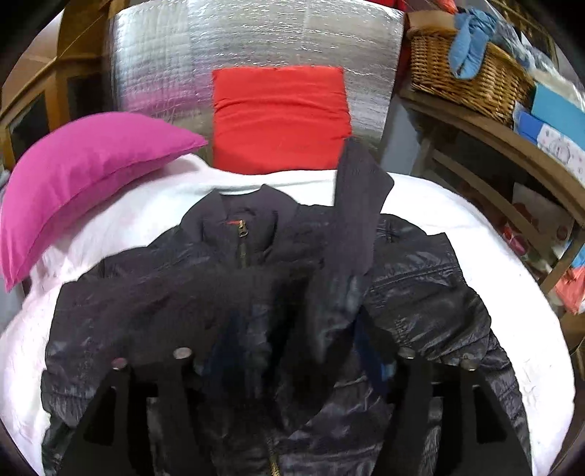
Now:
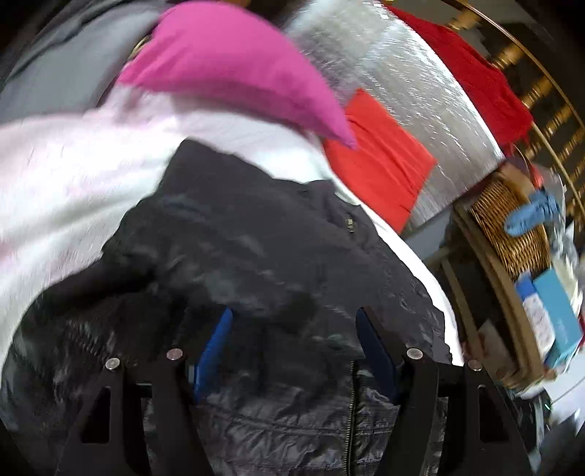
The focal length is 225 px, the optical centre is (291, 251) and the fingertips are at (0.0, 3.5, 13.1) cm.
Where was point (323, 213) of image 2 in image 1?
[195, 245]
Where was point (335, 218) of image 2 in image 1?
[213, 238]
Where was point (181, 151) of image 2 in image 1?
[58, 299]
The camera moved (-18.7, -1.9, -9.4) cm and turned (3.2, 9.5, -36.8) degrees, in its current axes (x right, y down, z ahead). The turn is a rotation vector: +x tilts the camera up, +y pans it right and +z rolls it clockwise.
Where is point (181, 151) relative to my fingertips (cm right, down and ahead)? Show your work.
In image 1: (58, 299)
Lens distortion: too large to triangulate
Estimated depth ≈ 19.5 cm
Right of the camera ≈ -11.3 cm
Down from the camera ≈ -10.3 cm
From the fingertips = (right, down, depth) - fingertips = (-11.3, -10.3, 19.5) - (0.0, 3.5, 13.1) = (-11.3, -13.8, 6.4) cm
Is that point where the fingertips would close? no
